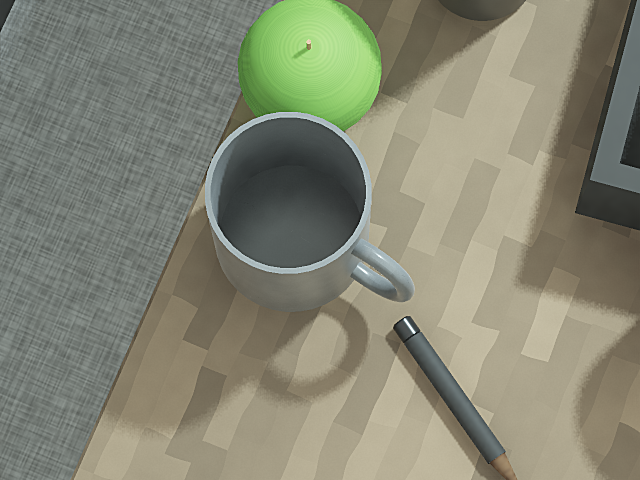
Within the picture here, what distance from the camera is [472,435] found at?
1208 mm

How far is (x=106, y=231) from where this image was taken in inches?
79.64

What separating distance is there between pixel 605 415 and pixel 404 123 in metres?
0.200

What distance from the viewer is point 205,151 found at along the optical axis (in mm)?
2039

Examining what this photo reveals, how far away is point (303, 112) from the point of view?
1.198 m

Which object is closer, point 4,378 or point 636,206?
point 636,206

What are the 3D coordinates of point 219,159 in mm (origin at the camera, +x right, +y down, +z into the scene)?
(-52, -42, 1151)

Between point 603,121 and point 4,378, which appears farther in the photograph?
point 4,378

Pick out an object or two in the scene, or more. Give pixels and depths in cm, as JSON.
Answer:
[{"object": "mug", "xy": [296, 215], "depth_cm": 124.2}]

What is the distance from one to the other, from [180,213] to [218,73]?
13.8 centimetres

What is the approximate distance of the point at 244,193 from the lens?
4.086ft

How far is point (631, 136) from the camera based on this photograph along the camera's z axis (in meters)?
1.253

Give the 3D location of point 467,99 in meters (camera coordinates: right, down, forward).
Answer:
(0.084, -0.080, 1.261)

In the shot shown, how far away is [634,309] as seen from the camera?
1.234 meters

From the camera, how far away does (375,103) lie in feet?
4.137

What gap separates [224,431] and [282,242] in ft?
0.363

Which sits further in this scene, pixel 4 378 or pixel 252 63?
pixel 4 378

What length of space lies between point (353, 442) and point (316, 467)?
2.5cm
